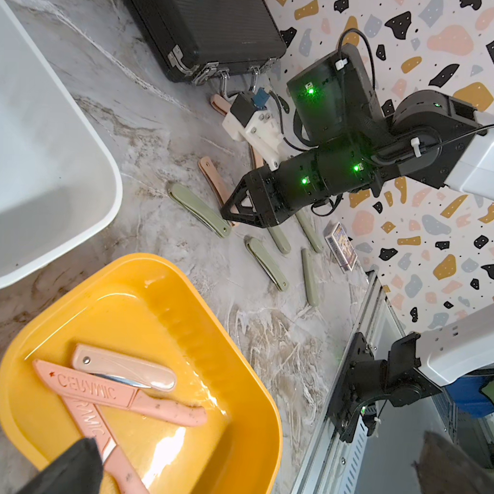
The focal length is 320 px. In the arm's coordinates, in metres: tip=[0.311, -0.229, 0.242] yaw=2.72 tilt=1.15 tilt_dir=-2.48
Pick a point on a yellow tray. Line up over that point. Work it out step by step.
Yellow tray: at (135, 310)
Going straight down, the gripper lands at: (40, 447)
Error right in the picture ~ 0.052 m
Error up in the picture ~ 0.109 m
Picture right, in the arm's axes = (cos(yaw), sin(yaw)) = (cos(2.72), sin(2.72)) = (-0.912, 0.409)
Picture up, in the arm's axes = (-sin(yaw), cos(yaw)) = (-0.409, -0.912)
Move = error right * picture right + error up * picture up = 0.052 * (-0.912, 0.409) + 0.109 * (-0.409, -0.912) = (-0.092, -0.078) m
Goal = tip + move = (0.311, -0.229) + (-0.092, -0.078) = (0.219, -0.307) m
Length of the move = sqrt((-0.092)**2 + (-0.078)**2) = 0.121 m
Lined up to begin with (within 0.02 m)? 0.121 >= 0.02, so no
